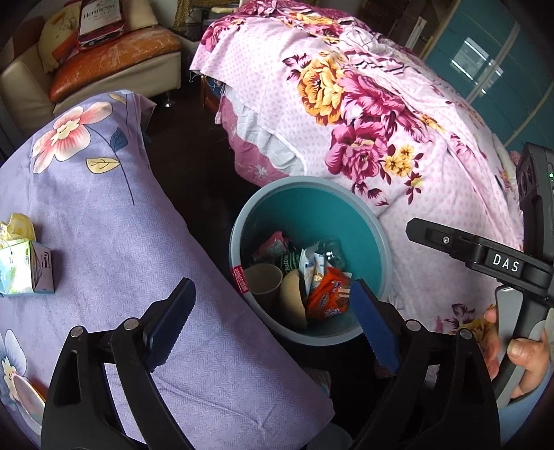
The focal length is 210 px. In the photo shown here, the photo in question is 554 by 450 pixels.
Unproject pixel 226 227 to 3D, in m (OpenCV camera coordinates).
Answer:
(-0.161, 0.009, 0.767)

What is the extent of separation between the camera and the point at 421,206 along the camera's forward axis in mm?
251

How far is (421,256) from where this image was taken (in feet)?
0.930

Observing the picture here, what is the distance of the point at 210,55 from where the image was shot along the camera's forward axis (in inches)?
15.18

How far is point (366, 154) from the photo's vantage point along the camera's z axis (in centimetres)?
29.3

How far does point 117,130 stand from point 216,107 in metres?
0.582

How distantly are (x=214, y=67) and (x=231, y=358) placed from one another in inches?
22.77

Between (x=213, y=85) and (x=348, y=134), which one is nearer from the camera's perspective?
(x=348, y=134)

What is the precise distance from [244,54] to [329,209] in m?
0.389

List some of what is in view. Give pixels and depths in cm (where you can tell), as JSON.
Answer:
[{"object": "pink wrapper", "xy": [271, 244], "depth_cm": 38.9}, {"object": "teal bin", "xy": [377, 238], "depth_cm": 30.6}, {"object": "orange Ovaltine wrapper", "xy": [328, 293], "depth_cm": 31.5}, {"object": "pink flowered bed", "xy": [381, 121], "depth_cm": 25.8}, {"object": "small carton", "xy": [26, 273]}, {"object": "purple flowered bedspread", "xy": [103, 225], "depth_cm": 16.3}]

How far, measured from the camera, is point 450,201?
22.4cm

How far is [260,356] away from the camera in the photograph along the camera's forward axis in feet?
0.514

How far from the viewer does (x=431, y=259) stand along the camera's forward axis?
26.9cm

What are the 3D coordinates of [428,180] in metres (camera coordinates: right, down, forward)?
(0.223, -0.063, 0.236)

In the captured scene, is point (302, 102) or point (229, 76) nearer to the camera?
point (302, 102)

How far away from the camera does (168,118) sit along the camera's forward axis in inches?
36.66

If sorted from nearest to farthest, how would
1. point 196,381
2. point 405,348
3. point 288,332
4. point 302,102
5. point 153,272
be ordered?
point 405,348, point 196,381, point 153,272, point 288,332, point 302,102

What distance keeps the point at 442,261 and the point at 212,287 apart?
334mm
